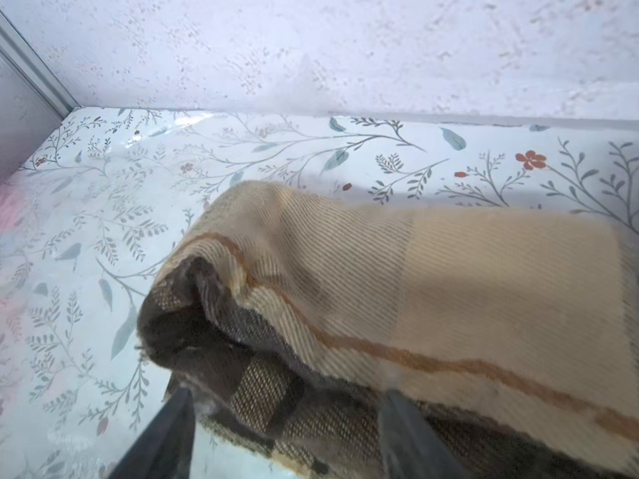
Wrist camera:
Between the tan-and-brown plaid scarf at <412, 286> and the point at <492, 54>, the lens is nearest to the tan-and-brown plaid scarf at <412, 286>.
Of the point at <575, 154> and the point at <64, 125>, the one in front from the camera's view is the point at <575, 154>.
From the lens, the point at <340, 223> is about 22 centimetres away.
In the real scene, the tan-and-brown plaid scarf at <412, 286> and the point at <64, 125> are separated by 62 centimetres, point to point.
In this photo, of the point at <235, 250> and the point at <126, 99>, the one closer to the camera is the point at <235, 250>.
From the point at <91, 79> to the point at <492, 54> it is 54 centimetres.
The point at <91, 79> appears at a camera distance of 48 centimetres.
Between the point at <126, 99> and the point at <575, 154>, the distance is 56 centimetres.
